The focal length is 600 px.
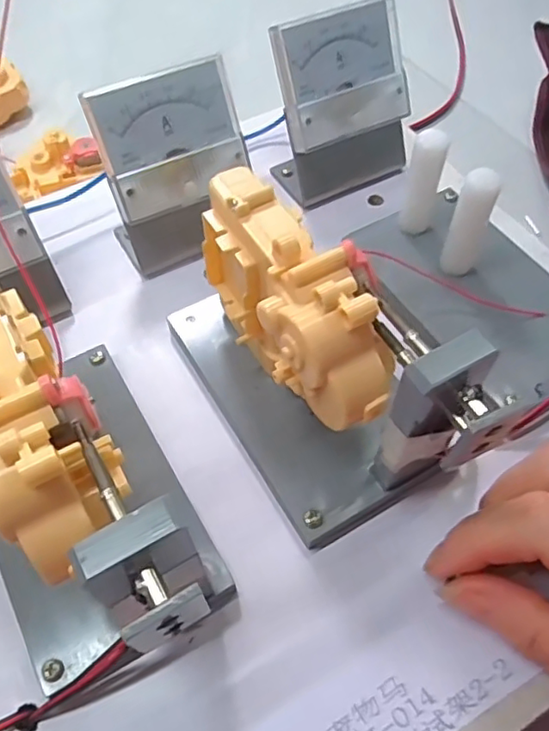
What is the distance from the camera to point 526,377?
0.251 meters

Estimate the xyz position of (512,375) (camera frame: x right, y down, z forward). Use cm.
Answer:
(10.0, 0.4, 25.2)

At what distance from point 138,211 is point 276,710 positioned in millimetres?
206

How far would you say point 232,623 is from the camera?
0.207m

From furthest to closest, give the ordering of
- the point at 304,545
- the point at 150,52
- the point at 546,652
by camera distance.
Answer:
the point at 150,52 → the point at 304,545 → the point at 546,652

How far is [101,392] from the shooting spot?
251mm

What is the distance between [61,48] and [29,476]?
1.623 feet

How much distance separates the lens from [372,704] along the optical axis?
19.3 cm

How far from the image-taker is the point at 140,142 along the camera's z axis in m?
0.266

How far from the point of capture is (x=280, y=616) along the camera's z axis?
0.208 m

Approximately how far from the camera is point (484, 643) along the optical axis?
20.3 centimetres

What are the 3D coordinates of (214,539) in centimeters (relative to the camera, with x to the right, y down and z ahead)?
(-2.2, 6.5, 22.2)

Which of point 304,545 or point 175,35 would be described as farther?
point 175,35

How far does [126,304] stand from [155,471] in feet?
0.297

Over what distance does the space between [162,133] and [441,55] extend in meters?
0.361

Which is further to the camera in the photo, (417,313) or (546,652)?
(417,313)

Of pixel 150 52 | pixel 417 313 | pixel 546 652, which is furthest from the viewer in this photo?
pixel 150 52

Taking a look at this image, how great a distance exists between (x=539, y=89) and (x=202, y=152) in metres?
0.329

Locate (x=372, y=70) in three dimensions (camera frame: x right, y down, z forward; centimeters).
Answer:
(4.9, -14.7, 30.3)

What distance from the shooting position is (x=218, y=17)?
557mm

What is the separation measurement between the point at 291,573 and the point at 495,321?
0.462 ft

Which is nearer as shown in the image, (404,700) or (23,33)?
(404,700)

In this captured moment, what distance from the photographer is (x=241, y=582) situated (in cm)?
21.4
